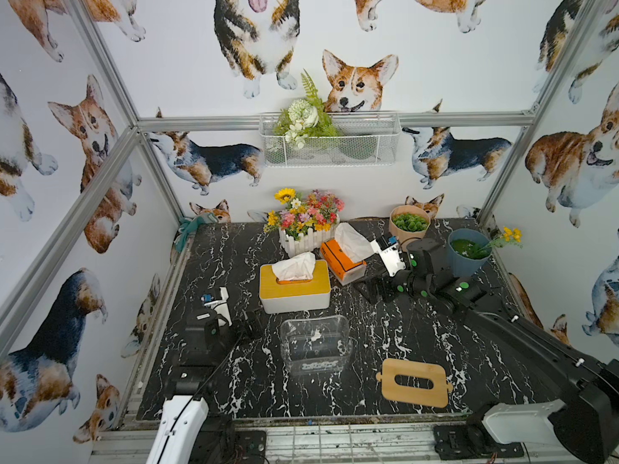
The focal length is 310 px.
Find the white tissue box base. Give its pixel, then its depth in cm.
(294, 303), 96.4 cm
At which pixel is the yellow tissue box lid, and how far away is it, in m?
(320, 282), 0.961 m
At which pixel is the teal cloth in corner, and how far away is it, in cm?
(187, 224), 120.9 cm
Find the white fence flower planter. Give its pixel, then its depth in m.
(303, 223), 1.035 m
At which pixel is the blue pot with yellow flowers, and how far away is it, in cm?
(467, 250), 105.1 cm
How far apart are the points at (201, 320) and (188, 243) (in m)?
0.69
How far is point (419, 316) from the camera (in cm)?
97.8
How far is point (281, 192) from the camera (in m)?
1.05
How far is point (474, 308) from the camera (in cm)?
53.7
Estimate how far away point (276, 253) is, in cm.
114.9
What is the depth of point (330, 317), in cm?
86.2
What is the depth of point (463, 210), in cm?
126.1
